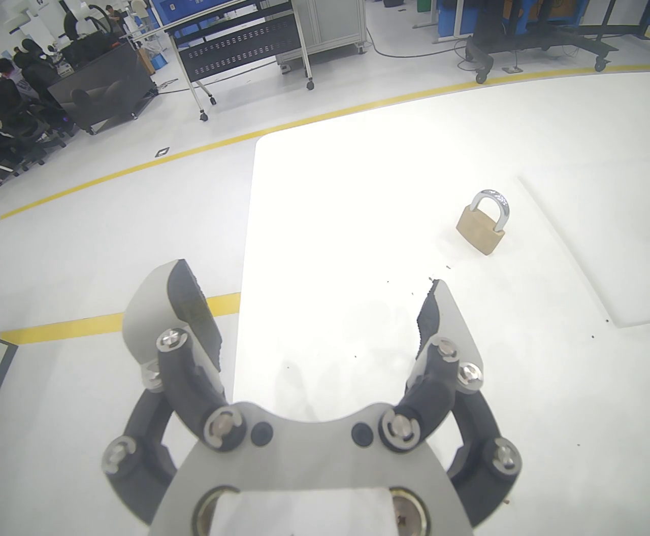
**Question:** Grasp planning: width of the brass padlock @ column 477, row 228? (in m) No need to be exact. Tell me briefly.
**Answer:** Best guess: 0.04 meters.

